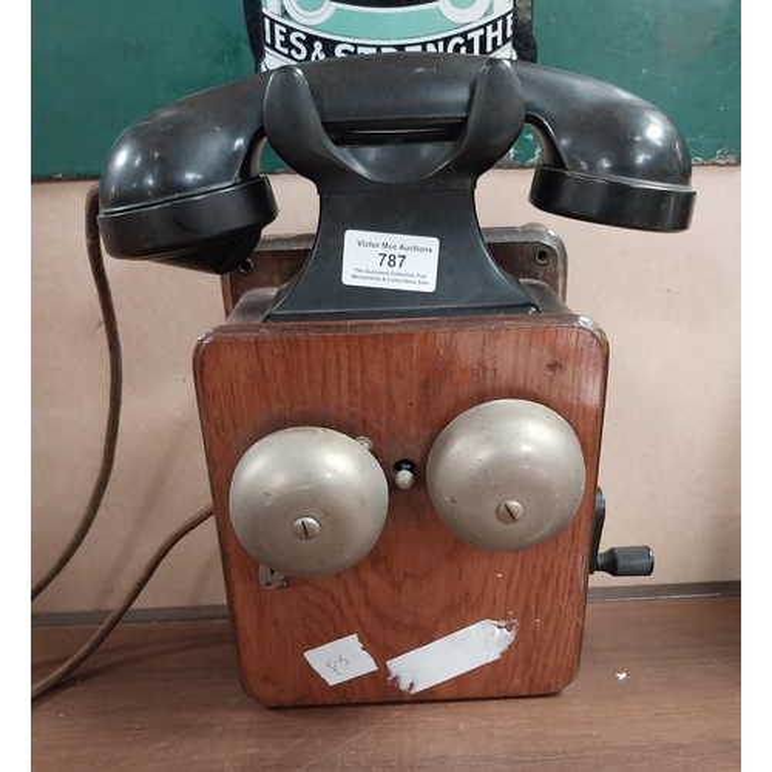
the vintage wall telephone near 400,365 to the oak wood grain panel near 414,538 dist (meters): 0.077
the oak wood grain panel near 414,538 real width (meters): 0.152
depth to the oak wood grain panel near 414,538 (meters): 0.474
